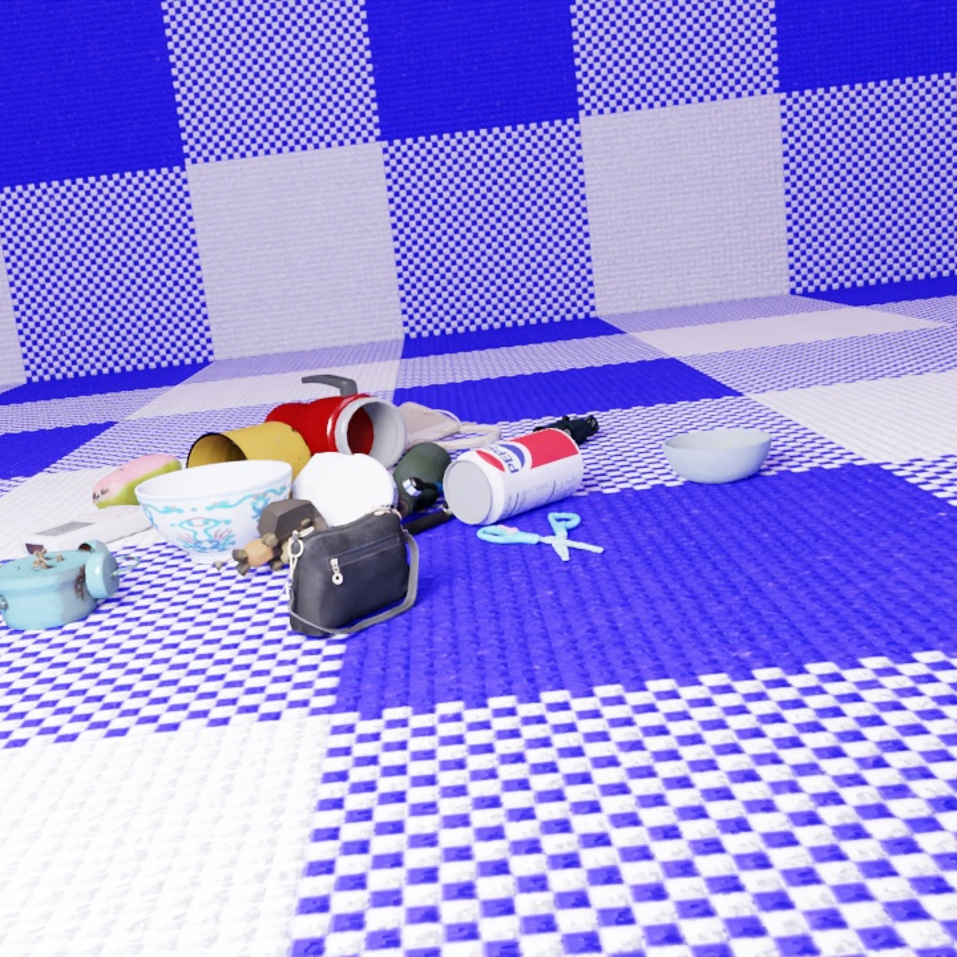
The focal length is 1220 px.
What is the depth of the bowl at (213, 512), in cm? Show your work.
Edge pixels: (137, 499), (292, 477)
Physical size across the line of sight ≈ 14.6 cm
Size in the image = √((292 − 137)² + (499 − 477)²) = 157 px
Distance = focal length × physical size ÷ size in the image = 1220 × 14.6 ÷ 157 = 113.5 cm
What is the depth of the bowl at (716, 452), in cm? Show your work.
Edge pixels: (663, 451), (770, 446)
Physical size across the line of sight ≈ 10.7 cm
Size in the image = √((770 − 663)² + (451 − 446)²) = 107 px
Distance = focal length × physical size ÷ size in the image = 1220 × 10.7 ÷ 107 = 122.0 cm
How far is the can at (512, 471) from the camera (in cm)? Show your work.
Edge pixels: (443, 497), (582, 456)
Physical size across the line of sight ≈ 13.9 cm
Size in the image = √((582 − 443)² + (497 − 456)²) = 145 px
Distance = focal length × physical size ÷ size in the image = 1220 × 13.9 ÷ 145 = 117.0 cm
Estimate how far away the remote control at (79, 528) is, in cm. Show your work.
Edge pixels: (25, 548), (145, 515)
Physical size across the line of sight ≈ 12.9 cm
Size in the image = √((145 − 25)² + (548 − 515)²) = 124 px
Distance = focal length × physical size ÷ size in the image = 1220 × 12.9 ÷ 124 = 126.9 cm
